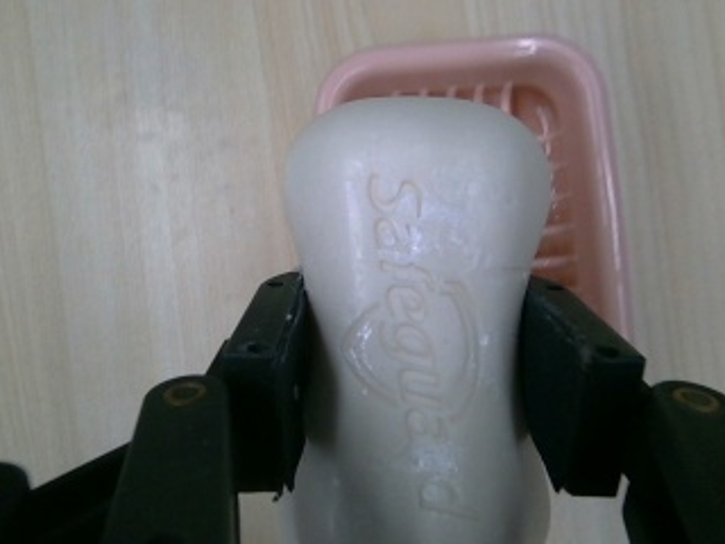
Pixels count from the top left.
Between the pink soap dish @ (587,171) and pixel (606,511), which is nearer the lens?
The pink soap dish @ (587,171).
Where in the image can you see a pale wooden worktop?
(73,205)
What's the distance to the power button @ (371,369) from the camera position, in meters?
Not in the image.
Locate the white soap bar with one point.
(418,284)
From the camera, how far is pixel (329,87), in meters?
Approx. 0.140 m.
